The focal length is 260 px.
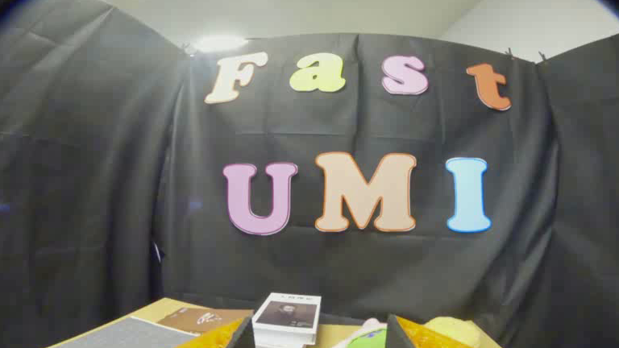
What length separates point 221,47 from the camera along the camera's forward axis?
4.353 ft

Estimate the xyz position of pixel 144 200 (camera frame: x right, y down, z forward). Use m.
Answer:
(-0.693, 0.096, 0.953)

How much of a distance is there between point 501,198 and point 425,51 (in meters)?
0.84

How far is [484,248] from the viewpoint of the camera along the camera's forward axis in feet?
2.58

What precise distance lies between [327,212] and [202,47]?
53.62 inches

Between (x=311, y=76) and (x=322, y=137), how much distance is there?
0.36 metres

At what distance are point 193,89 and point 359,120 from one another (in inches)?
33.64

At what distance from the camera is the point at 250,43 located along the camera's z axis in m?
1.27

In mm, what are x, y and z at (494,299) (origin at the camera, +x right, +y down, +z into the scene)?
(720, 520, 722)

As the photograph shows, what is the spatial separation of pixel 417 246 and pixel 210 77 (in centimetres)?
131.6

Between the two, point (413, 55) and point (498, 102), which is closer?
point (498, 102)

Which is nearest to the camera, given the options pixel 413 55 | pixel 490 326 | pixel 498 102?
pixel 490 326

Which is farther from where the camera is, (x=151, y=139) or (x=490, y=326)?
(x=151, y=139)

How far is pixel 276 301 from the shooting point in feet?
2.27

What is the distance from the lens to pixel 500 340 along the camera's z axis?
2.165 feet

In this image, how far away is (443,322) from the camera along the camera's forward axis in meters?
0.51

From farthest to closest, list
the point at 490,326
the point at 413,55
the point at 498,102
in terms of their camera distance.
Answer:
the point at 413,55, the point at 498,102, the point at 490,326

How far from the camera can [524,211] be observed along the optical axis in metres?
0.79

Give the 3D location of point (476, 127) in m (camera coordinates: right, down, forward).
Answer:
(0.668, -0.250, 0.914)

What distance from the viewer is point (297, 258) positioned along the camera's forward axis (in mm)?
942

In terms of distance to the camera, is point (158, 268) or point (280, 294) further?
point (158, 268)

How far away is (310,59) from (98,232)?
120.6 cm

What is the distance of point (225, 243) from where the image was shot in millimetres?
1001
